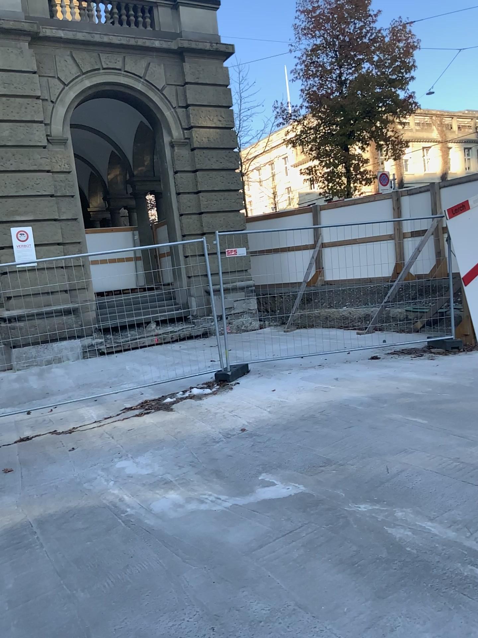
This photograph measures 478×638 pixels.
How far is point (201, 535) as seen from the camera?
307 cm

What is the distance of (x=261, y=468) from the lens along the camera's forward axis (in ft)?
12.9

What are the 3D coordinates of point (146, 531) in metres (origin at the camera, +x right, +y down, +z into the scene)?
(-0.56, 1.33, 3.23)

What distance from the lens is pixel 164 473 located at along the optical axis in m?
4.09

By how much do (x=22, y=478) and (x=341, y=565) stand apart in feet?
9.43

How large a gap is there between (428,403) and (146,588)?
307 cm

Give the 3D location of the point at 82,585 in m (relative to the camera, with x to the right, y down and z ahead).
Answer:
(-0.80, 1.41, 2.73)

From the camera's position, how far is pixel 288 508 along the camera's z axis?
10.7ft

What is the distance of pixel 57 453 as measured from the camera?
483 centimetres

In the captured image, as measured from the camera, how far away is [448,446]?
382 centimetres

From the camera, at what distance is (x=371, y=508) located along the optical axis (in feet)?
10.2

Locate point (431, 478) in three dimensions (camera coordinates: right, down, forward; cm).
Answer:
(122, 106, 335)

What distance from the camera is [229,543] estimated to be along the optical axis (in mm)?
2936

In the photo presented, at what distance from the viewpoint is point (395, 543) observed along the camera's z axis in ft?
8.87

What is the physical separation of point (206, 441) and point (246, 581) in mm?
2152
